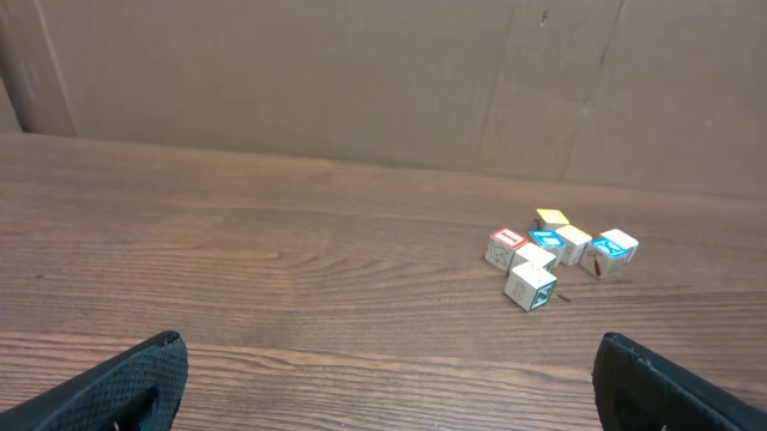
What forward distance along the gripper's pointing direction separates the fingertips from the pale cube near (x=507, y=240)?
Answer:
11.2 in
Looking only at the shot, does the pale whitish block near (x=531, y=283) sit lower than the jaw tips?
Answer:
no
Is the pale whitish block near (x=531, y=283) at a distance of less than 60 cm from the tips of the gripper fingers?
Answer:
yes
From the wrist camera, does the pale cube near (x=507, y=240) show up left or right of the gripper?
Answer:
right
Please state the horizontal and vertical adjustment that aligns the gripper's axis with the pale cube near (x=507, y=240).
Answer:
5.0 in to the right, then 5.1 in down
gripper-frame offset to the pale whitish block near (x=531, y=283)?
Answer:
5.2 in to the right, then 5.3 in down, then 8.5 in forward
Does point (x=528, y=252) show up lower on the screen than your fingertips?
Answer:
no
